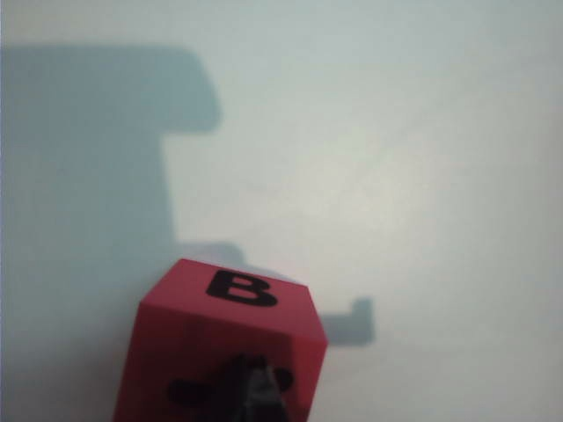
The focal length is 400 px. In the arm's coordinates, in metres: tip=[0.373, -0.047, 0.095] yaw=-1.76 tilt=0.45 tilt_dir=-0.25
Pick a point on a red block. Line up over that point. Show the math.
Red block: pixel (208, 314)
Spot straight below the gripper: (252, 354)
Error right in the image ≈ -0.012 m
Error up in the image ≈ 0.010 m
Image right, in the arm's axes = (cos(yaw), sin(yaw)) = (cos(-1.76), sin(-1.76)) = (-0.188, -0.982)
Image up, in the arm's axes = (-sin(yaw), cos(yaw)) = (0.982, -0.188)
Move = error right × image right + error up × image up = -0.012 × (-0.188, -0.982) + 0.010 × (0.982, -0.188) = (0.012, 0.010) m
Target = tip + move = (0.373, -0.047) + (0.012, 0.010) = (0.385, -0.037) m
Length of the move = √(0.012² + 0.010²) = 0.016 m
Lined up to begin with (within 0.02 m)? 0.016 < 0.02, so yes
